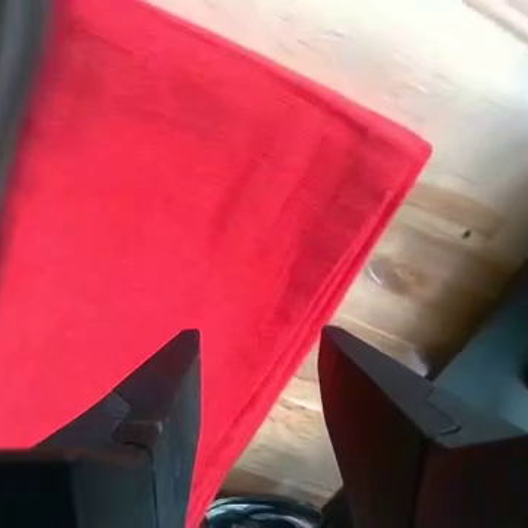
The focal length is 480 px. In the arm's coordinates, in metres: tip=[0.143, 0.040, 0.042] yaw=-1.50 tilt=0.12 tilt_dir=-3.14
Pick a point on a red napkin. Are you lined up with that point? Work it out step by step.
Red napkin: pixel (209, 188)
Where the gripper would land: (244, 241)
Error right in the picture ≈ -0.012 m
Error up in the picture ≈ 0.019 m
Picture right, in the arm's axes = (cos(yaw), sin(yaw)) = (cos(-1.50), sin(-1.50)) = (0.071, -0.997)
Picture up, in the arm's axes = (-sin(yaw), cos(yaw)) = (0.997, 0.071)
Move = error right × picture right + error up × picture up = -0.012 × (0.071, -0.997) + 0.019 × (0.997, 0.071) = (0.018, 0.013) m
Target = tip + move = (0.143, 0.040) + (0.018, 0.013) = (0.161, 0.053) m
Length of the move = √(0.018² + 0.013²) = 0.022 m
Lined up (within 0.02 m)? 0.022 ≥ 0.02, so no
